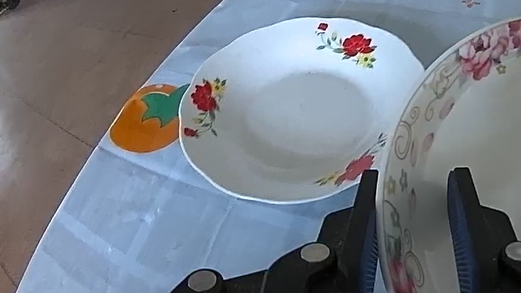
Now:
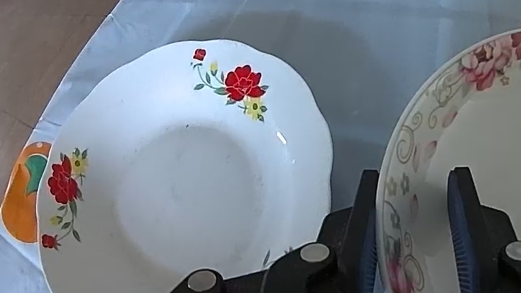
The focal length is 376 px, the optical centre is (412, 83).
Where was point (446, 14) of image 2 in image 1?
[488, 21]
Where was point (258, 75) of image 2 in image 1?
[368, 40]
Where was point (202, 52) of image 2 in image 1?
[324, 25]
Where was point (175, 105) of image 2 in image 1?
[300, 58]
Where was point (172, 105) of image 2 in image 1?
[299, 58]
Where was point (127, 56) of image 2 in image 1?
[245, 31]
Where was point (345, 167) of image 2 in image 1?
hidden
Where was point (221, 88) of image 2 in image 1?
[339, 48]
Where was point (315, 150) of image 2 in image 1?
[414, 76]
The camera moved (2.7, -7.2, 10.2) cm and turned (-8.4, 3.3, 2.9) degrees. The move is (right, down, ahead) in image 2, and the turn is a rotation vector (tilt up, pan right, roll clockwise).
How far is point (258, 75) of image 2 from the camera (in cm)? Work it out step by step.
In image 1: (368, 40)
Lens distortion: too large to triangulate
Depth by eye ≈ 18.6 cm
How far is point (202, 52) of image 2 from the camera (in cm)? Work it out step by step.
In image 1: (324, 25)
Lens distortion: too large to triangulate
Depth by eye ≈ 19.2 cm
